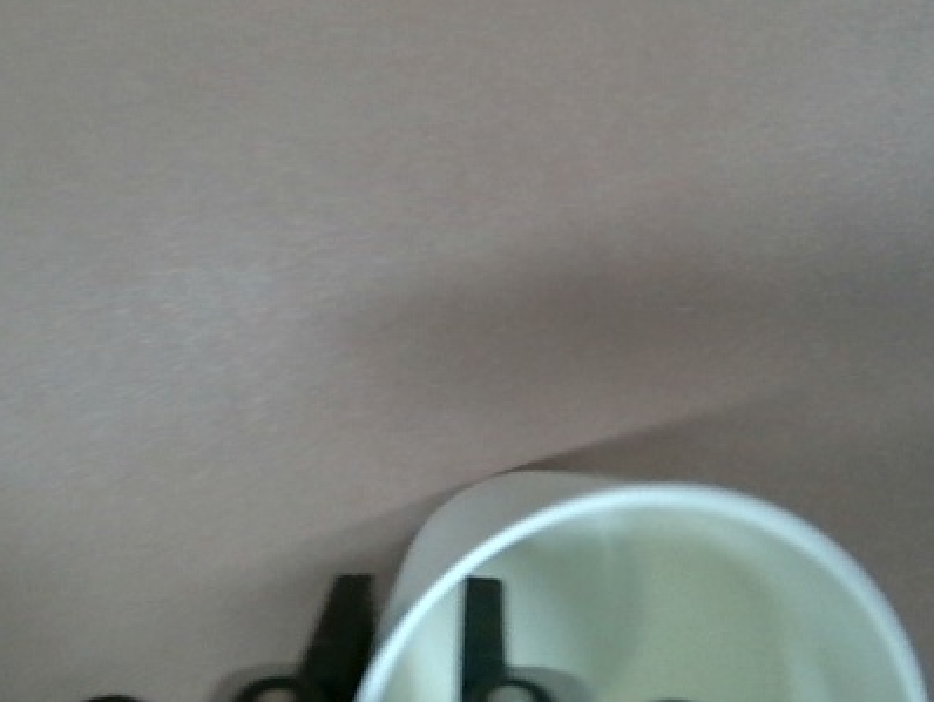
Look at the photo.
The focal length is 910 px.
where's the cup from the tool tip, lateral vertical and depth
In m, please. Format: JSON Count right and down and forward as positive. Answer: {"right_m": 0.047, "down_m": -0.004, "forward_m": 0.026}
